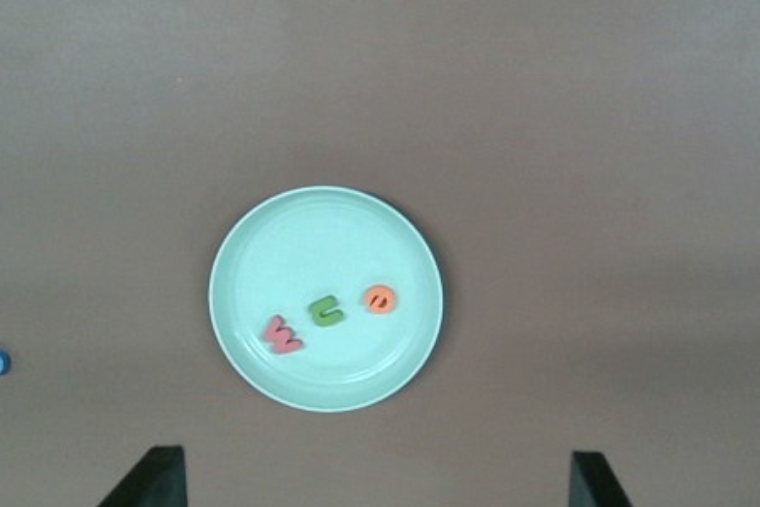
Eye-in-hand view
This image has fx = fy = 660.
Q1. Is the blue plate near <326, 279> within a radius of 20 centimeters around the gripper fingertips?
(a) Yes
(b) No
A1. b

